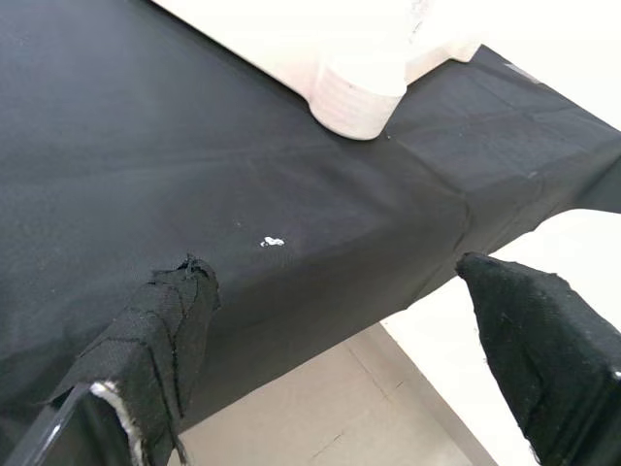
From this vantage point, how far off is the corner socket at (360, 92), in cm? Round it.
Approximately 25 centimetres.
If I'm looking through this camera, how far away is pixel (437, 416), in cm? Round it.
That's 90 centimetres.
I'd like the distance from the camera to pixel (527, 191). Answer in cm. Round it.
Close to 35 centimetres.
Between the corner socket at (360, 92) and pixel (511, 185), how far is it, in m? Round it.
Somewhere around 0.16 metres.
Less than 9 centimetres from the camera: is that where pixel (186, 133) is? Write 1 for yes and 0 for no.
0
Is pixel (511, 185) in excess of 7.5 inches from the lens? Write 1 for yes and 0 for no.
1
